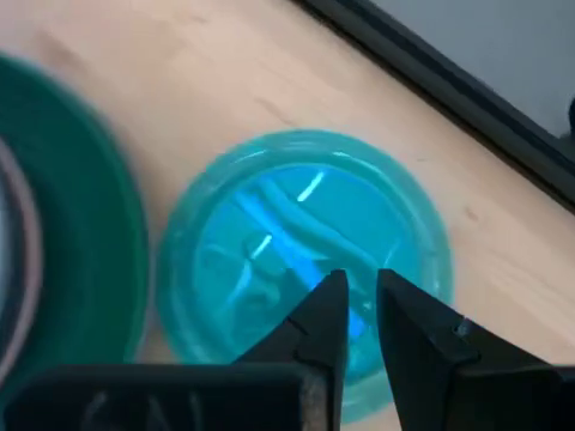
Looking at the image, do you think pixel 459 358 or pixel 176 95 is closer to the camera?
pixel 459 358

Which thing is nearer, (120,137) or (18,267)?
(18,267)

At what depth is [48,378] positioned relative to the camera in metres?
0.037

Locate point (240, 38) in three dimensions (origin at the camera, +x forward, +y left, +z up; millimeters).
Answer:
(242, 28, 109)

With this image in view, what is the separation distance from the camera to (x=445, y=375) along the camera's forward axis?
59 mm

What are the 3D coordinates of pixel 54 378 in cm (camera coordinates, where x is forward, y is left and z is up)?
(3.7, 2.1, -1.5)

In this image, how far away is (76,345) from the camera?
179 mm

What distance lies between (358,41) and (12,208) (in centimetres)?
20.0

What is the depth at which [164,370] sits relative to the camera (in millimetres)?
36

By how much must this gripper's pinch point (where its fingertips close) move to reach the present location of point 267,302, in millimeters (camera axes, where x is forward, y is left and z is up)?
(106, 31, -28)

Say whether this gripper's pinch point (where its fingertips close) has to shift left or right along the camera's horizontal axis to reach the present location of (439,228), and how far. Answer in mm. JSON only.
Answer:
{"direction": "right", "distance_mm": 64}

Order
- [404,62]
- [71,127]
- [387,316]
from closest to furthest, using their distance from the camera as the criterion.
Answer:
[387,316]
[71,127]
[404,62]

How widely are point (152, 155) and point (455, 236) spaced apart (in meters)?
0.180

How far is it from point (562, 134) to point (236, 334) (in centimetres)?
22.3

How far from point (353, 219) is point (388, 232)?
0.069 ft

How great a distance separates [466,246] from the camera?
0.690 ft

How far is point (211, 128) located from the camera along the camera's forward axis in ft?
0.766

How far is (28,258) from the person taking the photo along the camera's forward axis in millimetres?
175

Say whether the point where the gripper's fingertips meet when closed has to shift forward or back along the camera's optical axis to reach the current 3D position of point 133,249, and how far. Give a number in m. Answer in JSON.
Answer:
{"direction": "forward", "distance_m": 0.077}

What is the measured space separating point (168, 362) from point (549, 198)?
23.2 cm

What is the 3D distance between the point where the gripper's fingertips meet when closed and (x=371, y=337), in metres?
0.112

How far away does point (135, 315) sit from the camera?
0.591 ft

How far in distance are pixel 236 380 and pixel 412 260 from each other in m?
0.191

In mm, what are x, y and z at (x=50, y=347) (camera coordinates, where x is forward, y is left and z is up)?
(180, 104, -58)

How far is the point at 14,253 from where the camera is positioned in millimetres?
172

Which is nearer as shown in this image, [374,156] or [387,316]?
[387,316]

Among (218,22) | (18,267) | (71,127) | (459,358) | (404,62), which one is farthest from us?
(218,22)
